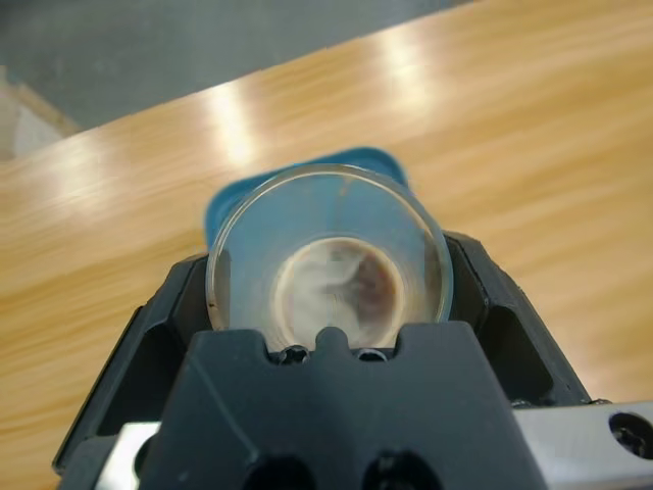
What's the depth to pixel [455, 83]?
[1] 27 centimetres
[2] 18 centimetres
1
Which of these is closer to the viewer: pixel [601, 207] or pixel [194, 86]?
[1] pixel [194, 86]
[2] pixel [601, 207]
2
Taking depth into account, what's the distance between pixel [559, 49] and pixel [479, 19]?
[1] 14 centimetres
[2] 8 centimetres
2
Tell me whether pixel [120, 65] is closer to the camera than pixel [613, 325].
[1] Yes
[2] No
2
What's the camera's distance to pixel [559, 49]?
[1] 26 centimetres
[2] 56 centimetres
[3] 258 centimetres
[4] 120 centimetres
1
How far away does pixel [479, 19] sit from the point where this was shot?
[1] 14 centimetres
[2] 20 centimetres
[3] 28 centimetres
3
